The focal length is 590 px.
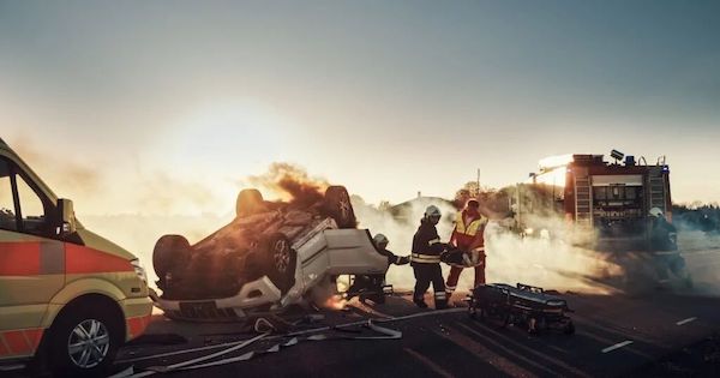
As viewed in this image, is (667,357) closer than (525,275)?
Yes

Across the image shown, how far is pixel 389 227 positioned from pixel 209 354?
12.2 metres

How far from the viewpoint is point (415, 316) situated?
9.53m

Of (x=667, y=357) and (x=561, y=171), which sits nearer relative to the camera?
(x=667, y=357)

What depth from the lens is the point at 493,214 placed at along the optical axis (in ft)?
68.5

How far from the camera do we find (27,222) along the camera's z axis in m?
5.43

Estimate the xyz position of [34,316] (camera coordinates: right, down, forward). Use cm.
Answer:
(-295, 115, 531)

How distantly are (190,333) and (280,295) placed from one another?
1352 millimetres

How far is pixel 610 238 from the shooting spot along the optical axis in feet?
48.0

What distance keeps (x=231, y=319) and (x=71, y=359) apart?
10.6 ft

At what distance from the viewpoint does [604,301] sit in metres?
11.1

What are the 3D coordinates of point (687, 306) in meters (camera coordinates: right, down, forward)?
(5.83, 2.10, 10.45)

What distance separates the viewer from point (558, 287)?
13.8 metres

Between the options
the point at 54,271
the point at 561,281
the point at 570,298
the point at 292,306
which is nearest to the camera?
the point at 54,271

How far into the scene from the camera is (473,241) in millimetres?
11391

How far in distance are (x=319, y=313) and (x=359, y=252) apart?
140 cm

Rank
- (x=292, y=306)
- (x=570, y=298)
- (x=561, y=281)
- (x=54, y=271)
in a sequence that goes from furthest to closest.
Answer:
(x=561, y=281)
(x=570, y=298)
(x=292, y=306)
(x=54, y=271)

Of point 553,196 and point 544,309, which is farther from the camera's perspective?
point 553,196

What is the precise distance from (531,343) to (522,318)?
80cm

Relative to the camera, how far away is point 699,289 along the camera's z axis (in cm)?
1304

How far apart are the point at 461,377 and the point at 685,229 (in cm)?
1837

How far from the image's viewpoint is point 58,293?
5.49 metres

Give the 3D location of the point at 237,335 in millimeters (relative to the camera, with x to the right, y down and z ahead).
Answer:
(-1651, 1966, 7875)
